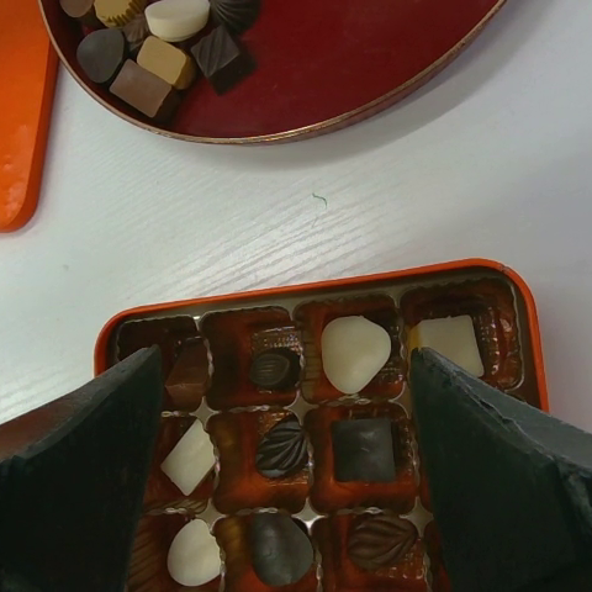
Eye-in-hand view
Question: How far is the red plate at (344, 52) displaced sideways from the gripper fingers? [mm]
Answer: Right by 30 millimeters.

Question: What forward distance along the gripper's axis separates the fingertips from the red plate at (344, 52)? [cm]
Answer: 19.2 centimeters.

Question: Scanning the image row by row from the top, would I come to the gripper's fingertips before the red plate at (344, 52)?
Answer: No.

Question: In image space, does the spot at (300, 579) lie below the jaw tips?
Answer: Yes.

